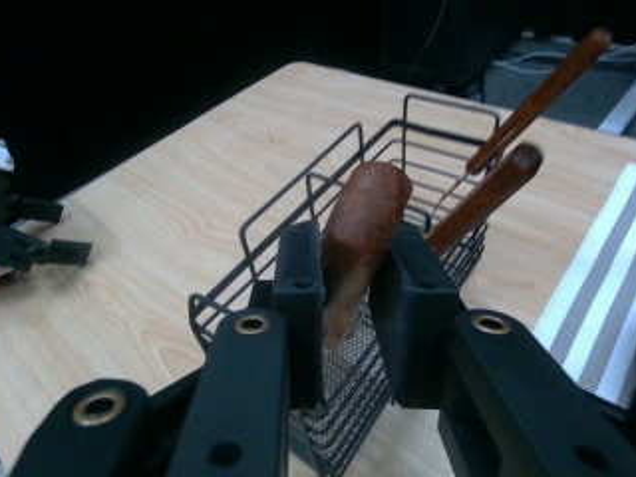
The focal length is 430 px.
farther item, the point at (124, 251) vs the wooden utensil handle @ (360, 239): the point at (124, 251)
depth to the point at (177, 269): 40.9 centimeters
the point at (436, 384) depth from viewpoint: 8.0 centimeters
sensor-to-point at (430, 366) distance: 7.9 centimeters
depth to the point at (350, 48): 148.0 centimeters
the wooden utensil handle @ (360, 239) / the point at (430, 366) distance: 2.7 centimeters
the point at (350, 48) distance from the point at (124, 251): 127.5 centimeters
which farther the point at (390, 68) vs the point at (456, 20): the point at (390, 68)
